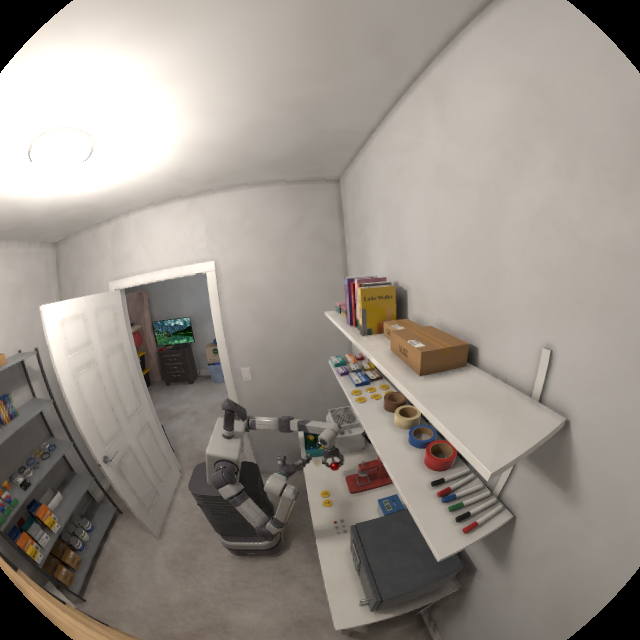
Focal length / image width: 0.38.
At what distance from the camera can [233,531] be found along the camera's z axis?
3.917 ft

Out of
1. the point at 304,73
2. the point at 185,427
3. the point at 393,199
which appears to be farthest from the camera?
the point at 185,427

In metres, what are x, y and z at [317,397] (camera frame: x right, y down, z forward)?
(-0.022, 0.678, 2.059)

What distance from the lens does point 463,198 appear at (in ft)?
1.800

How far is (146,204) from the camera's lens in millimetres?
1461

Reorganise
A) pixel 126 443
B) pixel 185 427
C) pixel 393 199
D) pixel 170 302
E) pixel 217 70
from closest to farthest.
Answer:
pixel 217 70
pixel 393 199
pixel 126 443
pixel 185 427
pixel 170 302

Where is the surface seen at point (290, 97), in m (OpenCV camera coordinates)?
(-0.114, -0.864, 0.662)

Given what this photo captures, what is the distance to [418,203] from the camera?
782mm

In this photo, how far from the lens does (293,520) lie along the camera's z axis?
158.4 centimetres

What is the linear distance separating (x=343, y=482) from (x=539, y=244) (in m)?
1.459

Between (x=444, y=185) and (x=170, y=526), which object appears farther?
(x=170, y=526)

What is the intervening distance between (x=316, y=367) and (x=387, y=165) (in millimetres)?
1571

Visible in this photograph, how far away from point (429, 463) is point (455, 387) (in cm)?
32.2

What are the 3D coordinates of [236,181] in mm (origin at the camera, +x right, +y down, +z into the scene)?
(-607, -1008, 1505)

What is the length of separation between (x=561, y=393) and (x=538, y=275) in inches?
9.99

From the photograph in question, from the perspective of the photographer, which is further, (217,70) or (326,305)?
(326,305)

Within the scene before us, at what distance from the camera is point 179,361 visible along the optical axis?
421.6cm

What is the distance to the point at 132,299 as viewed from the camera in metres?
4.049

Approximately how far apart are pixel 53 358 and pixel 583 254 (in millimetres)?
2126

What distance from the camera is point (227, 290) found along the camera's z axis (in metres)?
1.762

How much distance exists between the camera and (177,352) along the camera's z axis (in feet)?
13.721

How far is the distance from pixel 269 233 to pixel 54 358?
5.681 feet

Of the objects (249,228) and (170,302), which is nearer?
(249,228)
